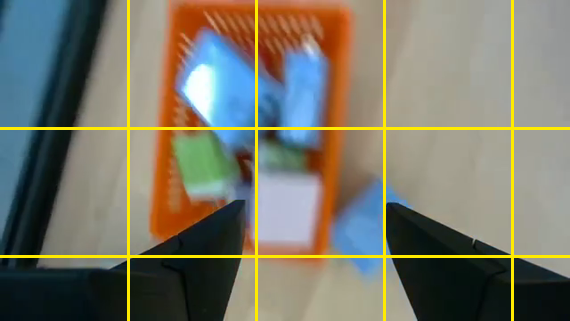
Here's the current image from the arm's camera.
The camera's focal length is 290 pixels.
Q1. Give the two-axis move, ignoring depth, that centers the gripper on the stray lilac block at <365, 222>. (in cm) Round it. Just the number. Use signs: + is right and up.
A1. 4, -5

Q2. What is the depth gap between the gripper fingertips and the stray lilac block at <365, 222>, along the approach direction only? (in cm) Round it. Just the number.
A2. 7

